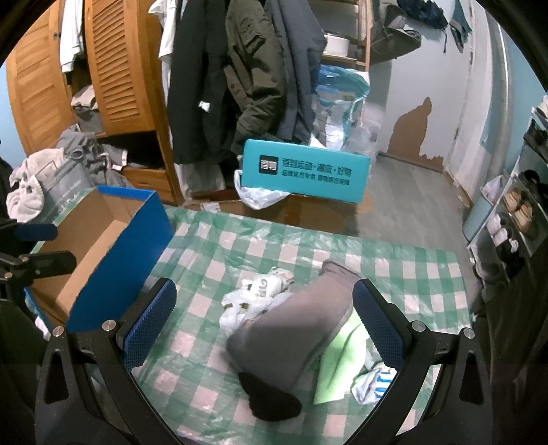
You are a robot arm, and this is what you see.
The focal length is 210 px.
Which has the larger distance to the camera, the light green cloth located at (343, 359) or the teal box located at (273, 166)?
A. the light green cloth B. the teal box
B

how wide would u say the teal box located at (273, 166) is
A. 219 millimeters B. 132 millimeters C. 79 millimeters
B

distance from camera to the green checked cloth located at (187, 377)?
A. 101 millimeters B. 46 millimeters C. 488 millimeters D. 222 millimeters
D

